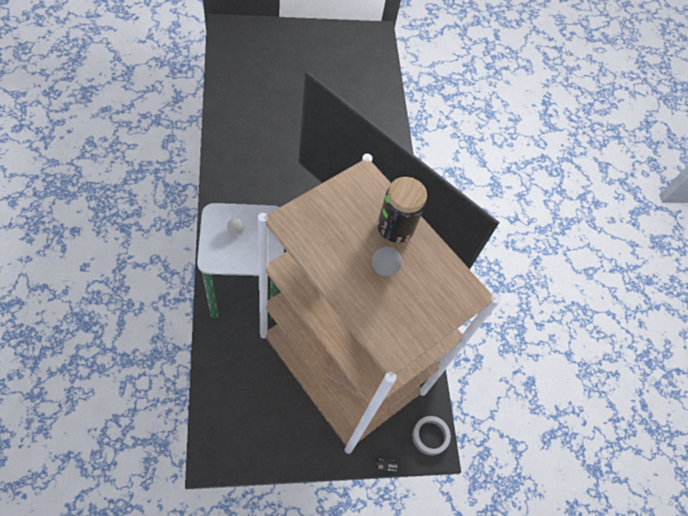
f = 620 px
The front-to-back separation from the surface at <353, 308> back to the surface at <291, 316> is 0.4 m.
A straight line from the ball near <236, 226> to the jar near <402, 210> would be 0.6 m long.
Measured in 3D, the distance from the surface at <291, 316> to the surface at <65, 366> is 1.4 m.
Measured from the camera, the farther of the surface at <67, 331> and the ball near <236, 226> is the surface at <67, 331>.
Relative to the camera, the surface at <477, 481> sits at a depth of 2.5 m.
